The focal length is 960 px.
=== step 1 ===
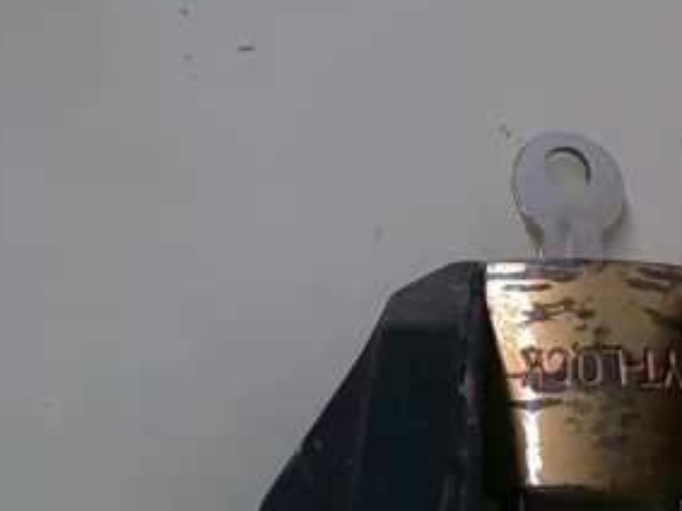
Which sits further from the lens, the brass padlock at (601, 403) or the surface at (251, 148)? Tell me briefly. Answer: The surface at (251, 148) sits farther back.
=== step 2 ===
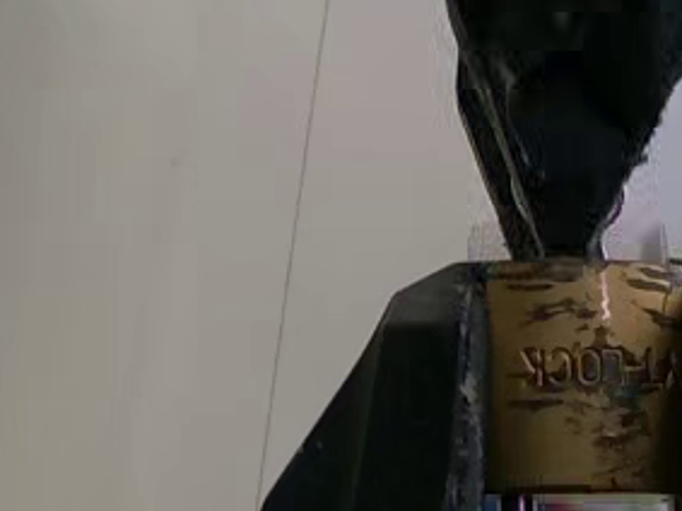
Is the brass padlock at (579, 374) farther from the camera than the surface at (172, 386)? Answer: No
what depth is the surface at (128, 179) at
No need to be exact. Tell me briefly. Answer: 0.30 m from the camera.
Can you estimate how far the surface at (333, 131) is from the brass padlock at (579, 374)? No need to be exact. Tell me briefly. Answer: ~0.38 m
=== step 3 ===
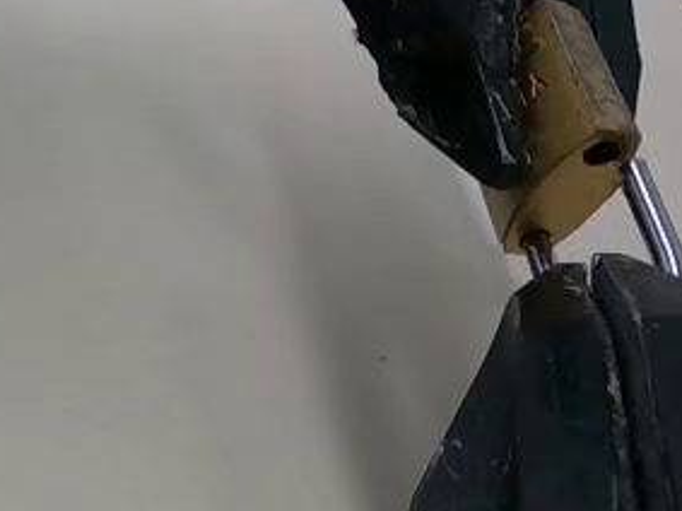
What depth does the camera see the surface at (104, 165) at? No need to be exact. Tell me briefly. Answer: Somewhere near 0.32 m.
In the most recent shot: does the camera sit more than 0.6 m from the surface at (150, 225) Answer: No
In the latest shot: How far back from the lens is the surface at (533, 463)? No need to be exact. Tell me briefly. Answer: About 0.06 m from the camera.
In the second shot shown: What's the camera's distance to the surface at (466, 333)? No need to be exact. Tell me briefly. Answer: About 0.08 m.
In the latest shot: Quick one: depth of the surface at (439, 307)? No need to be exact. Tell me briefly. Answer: Depth: 0.31 m.
